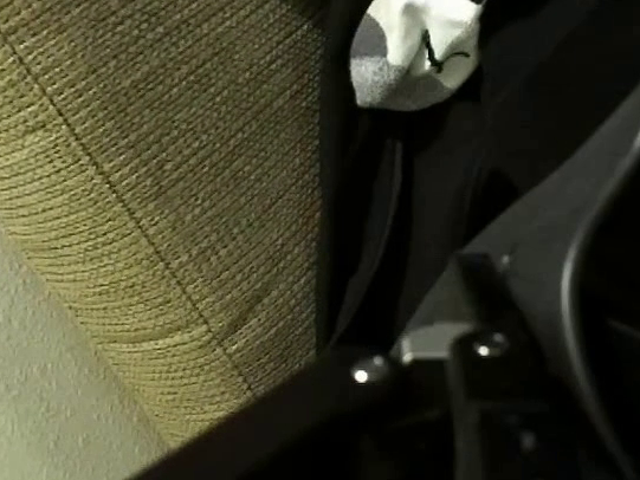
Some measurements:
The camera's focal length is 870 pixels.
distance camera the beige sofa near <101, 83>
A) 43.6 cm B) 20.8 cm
A
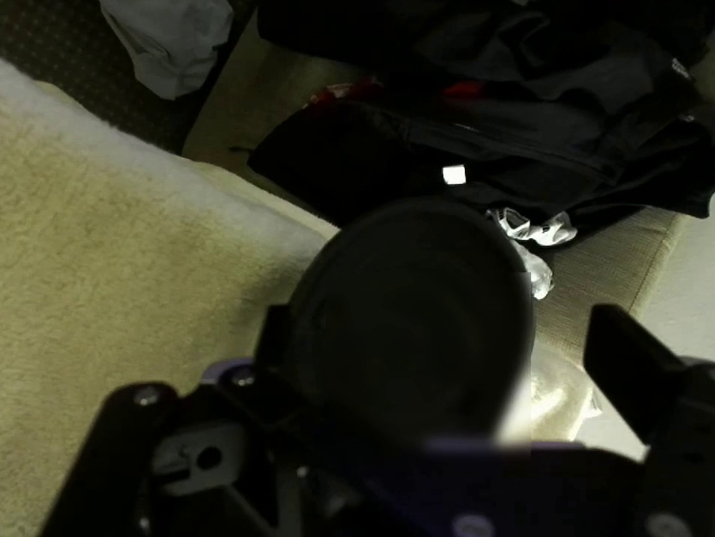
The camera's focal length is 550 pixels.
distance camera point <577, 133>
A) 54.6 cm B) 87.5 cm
B
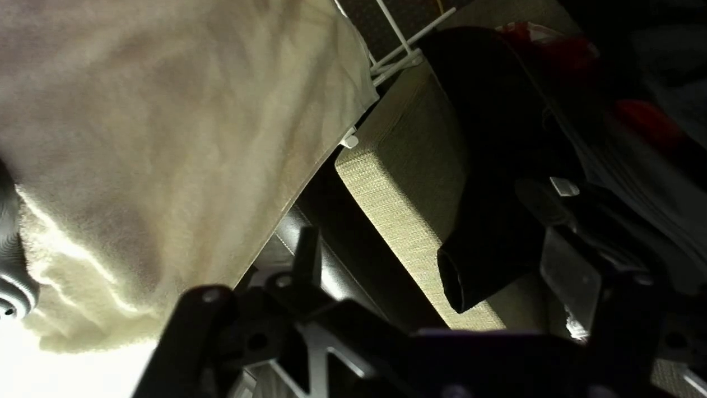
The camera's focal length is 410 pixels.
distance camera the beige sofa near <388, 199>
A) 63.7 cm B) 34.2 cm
A
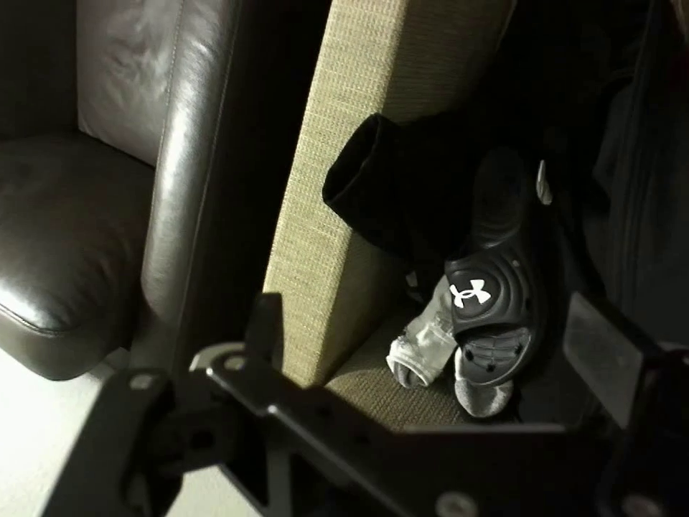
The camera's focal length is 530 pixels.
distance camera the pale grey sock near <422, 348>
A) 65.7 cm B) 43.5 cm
A
